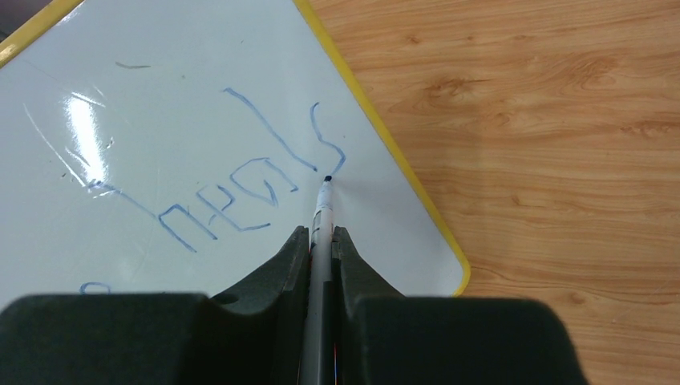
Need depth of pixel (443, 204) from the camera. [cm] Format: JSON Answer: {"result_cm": 30.2}
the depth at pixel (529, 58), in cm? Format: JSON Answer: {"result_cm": 31.2}
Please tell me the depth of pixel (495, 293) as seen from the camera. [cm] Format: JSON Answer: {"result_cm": 26.9}
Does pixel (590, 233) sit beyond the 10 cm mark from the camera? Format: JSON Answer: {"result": true}
